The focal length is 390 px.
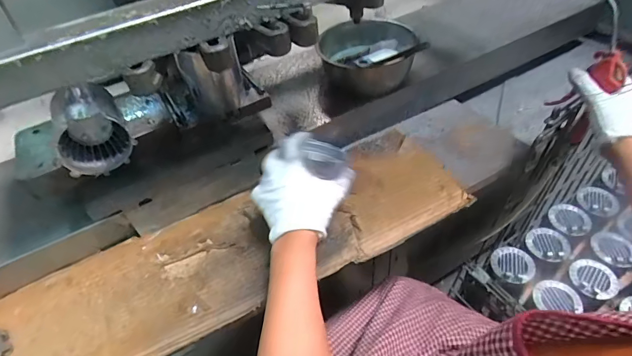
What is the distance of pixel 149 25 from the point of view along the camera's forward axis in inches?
14.88

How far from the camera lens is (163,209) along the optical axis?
594 millimetres

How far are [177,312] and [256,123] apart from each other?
30.1 cm

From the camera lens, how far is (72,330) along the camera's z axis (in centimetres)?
50.7

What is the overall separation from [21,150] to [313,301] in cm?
49.4

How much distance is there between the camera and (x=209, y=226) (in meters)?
0.606

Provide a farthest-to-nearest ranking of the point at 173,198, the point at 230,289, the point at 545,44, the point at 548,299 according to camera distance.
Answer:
the point at 545,44 > the point at 548,299 > the point at 173,198 > the point at 230,289

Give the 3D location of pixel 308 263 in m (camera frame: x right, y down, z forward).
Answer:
(-0.009, 0.099, 0.450)

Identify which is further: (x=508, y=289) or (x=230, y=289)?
(x=508, y=289)

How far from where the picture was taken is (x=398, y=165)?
65.5 cm

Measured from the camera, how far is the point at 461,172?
0.627 m

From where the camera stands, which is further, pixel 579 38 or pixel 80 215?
pixel 579 38

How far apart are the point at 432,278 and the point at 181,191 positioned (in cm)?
93.1

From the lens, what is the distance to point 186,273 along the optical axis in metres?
0.552

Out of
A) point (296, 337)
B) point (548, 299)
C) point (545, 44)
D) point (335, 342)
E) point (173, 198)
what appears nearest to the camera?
point (296, 337)

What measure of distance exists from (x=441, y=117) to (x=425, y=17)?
0.266 metres

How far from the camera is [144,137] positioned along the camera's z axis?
0.572 m

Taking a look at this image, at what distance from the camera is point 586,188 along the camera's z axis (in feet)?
2.887

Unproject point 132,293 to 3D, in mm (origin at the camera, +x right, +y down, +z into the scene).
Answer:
(-257, 161, 541)

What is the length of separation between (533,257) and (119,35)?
838mm

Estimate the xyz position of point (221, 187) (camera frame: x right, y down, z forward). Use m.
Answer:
(-0.152, 0.016, 0.623)

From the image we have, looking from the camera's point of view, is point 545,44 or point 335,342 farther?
point 545,44

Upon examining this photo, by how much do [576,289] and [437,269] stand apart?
0.507 m
